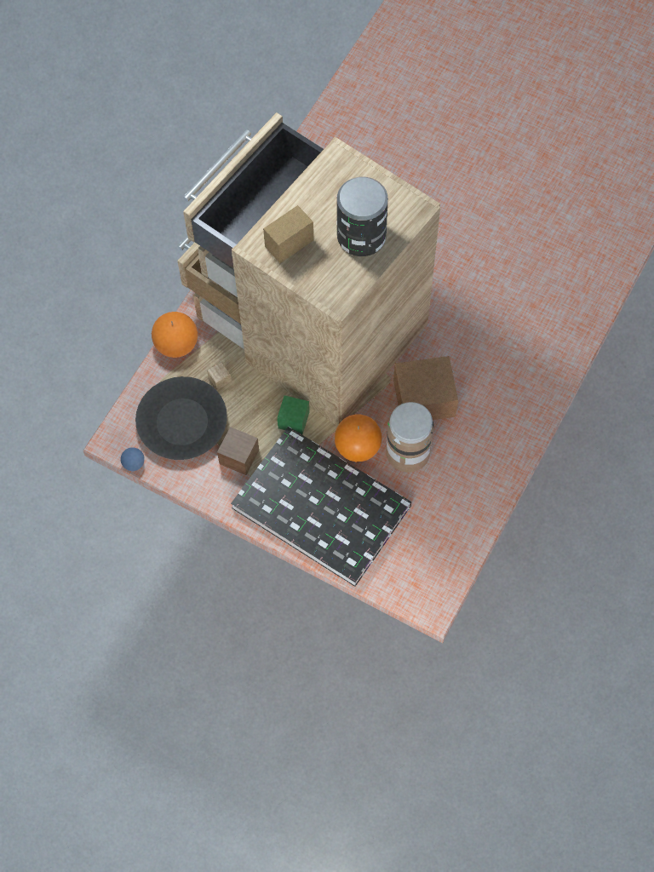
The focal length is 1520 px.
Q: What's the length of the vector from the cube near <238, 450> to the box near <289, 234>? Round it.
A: around 0.4 meters
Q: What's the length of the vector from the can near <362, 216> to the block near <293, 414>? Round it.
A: around 0.5 meters
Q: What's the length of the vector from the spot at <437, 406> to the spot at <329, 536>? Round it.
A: around 0.3 meters
